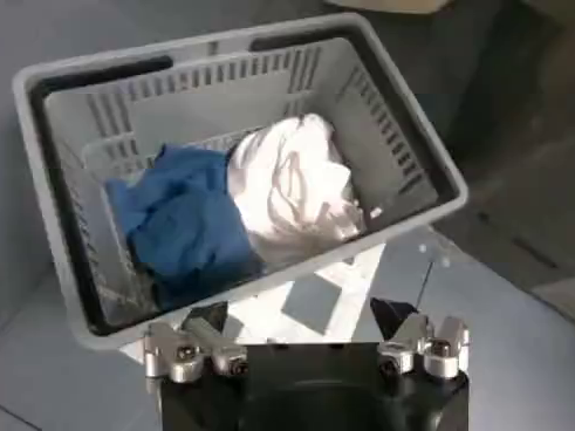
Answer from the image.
Measured from the camera, the farther of the blue cloth seen at (175, 221) and pixel (491, 329) is pixel (491, 329).
The Euclidean distance from pixel (282, 245) to pixel (128, 259) measures 212 mm.
In this image, the depth of pixel (262, 185) is roughly 569 mm.
In camera coordinates, pixel (55, 363) has a depth of 463 mm.
Pixel (262, 185) and the blue cloth seen at (175, 221) are 140 mm apart.
